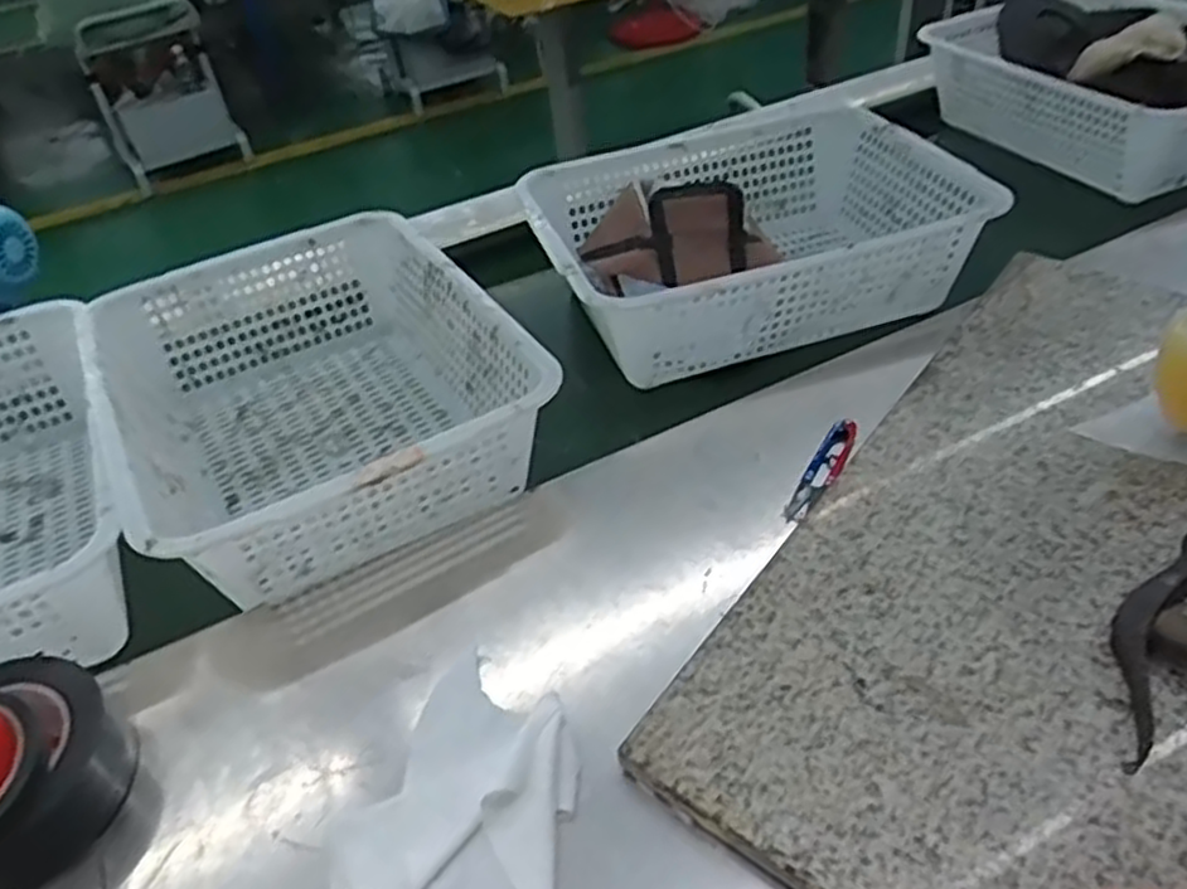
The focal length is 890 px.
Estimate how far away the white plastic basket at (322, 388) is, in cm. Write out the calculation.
Opposite edges: (120, 519), (562, 370)
Actual span ~ 39.1 cm
Apparent span = sqrt((562 - 120)**2 + (519 - 370)**2) = 466 px
Distance = focal length * actual span / apparent span = 890 * 39.1 / 466 = 74.7 cm
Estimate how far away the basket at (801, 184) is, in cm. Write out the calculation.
Opposite edges: (571, 291), (991, 178)
Actual span ~ 42.9 cm
Apparent span = sqrt((991 - 571)**2 + (291 - 178)**2) = 435 px
Distance = focal length * actual span / apparent span = 890 * 42.9 / 435 = 87.8 cm
